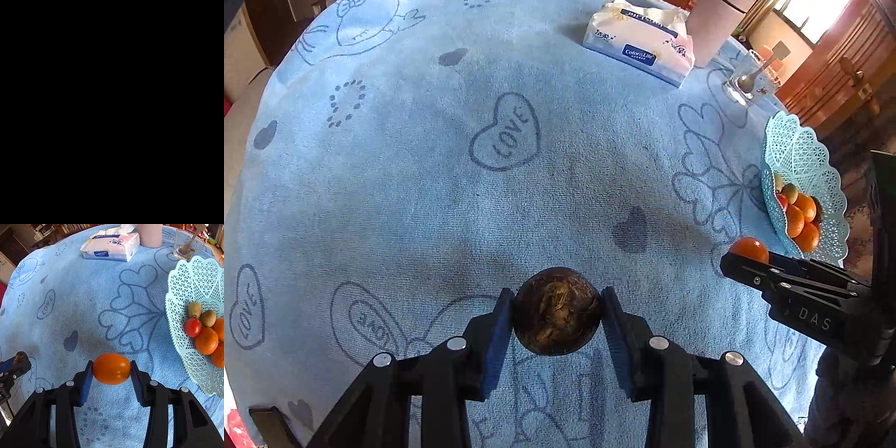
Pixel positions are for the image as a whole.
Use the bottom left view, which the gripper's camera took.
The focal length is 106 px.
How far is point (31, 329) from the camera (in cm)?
21.3
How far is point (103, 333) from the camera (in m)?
0.16
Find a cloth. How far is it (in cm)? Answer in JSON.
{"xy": [81, 296], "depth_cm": 19.2}
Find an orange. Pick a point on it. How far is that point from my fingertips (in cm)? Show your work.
Where the fingertips would meet: at (111, 366), depth ~ 12.9 cm
Orange: at (111, 369), depth ~ 9.8 cm
Forward = object depth - fingertip depth = 9.8 - 12.9 = -3.1 cm
Right of the fingertips ~ 0.0 cm
Down from the fingertips ~ -0.6 cm
Total distance = sqrt(forward**2 + right**2 + down**2) = sqrt((-3.1)**2 + 0.0**2 + (-0.6)**2) = 3.2 cm
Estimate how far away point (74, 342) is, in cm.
17.4
